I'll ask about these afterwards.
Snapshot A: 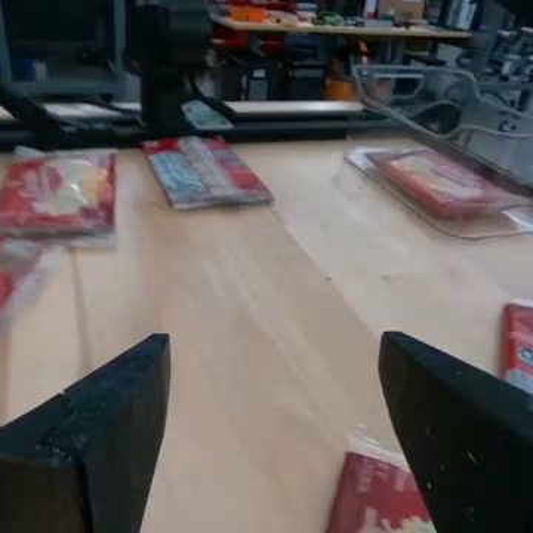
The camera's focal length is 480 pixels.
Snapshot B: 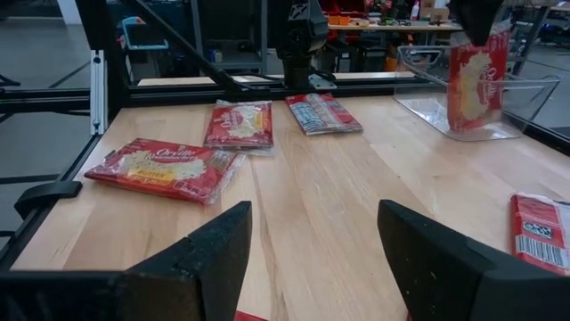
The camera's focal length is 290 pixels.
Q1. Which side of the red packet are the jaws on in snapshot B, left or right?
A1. left

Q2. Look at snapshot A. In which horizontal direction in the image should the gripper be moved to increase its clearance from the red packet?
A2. right

